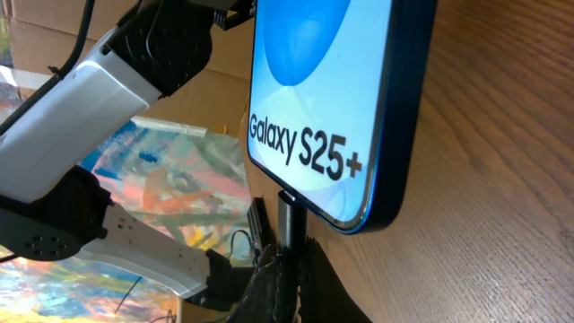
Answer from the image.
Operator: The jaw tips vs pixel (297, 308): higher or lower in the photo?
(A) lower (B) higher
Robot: (B)
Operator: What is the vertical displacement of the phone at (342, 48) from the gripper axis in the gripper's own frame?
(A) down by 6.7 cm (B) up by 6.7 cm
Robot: (B)
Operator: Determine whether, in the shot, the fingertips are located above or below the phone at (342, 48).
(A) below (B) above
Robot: (A)
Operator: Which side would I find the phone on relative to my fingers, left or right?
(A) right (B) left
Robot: (A)
